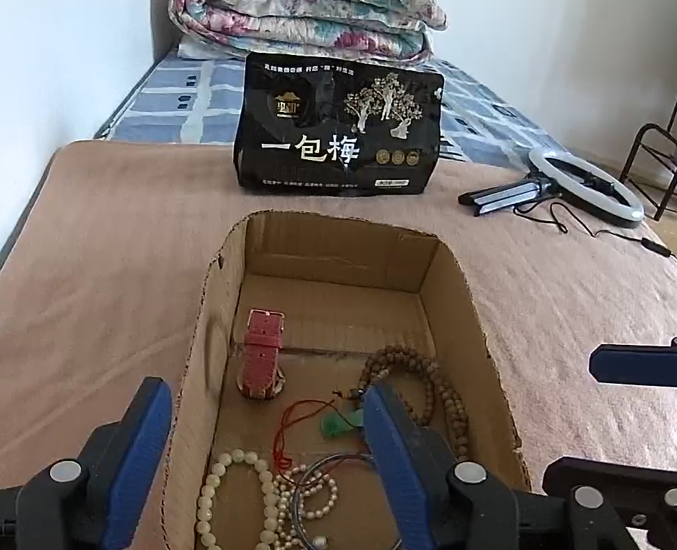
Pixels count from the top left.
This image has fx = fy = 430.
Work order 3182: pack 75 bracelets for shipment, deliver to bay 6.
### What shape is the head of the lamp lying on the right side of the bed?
A round ring

### Where along the depth axis is pixel x=380, y=180, counting from the camera? No need to be exact.
About 489 millimeters

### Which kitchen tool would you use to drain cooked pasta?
A colander

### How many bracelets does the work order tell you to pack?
The work order says to pack 75 bracelets.

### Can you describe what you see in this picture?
An open cardboard box holding beaded jewelry, a bangle and a red-strapped item sits on a bed, with a black package, a ring light and folded floral bedding behind it and gripper fingers in front.

